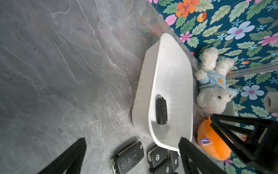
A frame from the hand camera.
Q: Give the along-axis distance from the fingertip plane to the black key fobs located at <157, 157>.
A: 70 millimetres
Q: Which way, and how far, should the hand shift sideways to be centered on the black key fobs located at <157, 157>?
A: right: 54 millimetres
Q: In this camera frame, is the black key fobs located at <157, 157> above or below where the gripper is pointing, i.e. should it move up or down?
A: down
